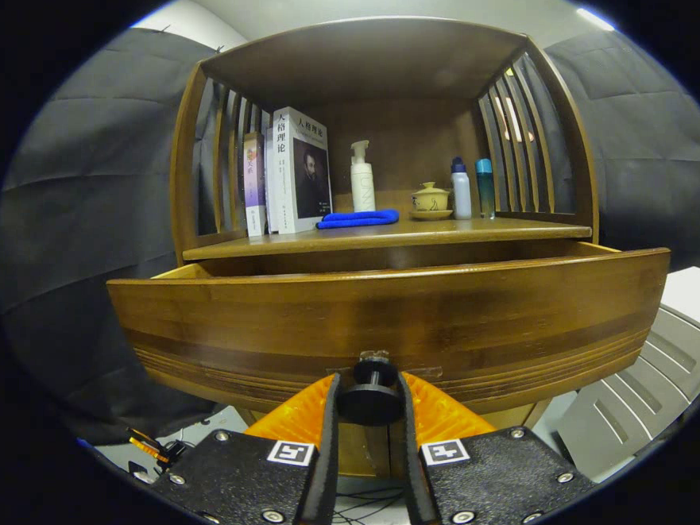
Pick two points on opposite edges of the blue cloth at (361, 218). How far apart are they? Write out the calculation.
Actual span ≈ 14.3 cm
Opposite edges: (317, 222), (398, 215)
Apparent span = √((398 − 317)² + (222 − 215)²) = 81 px
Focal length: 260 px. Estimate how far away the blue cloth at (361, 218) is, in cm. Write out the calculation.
Distance = focal length × actual span / apparent span = 260 × 14.3 / 81 = 45.9 cm
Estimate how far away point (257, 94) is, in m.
0.395
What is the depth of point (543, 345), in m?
0.137
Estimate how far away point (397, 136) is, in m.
0.532
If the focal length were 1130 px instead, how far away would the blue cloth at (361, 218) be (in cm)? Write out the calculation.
Distance = focal length × actual span / apparent span = 1130 × 14.3 / 81 = 199.5 cm
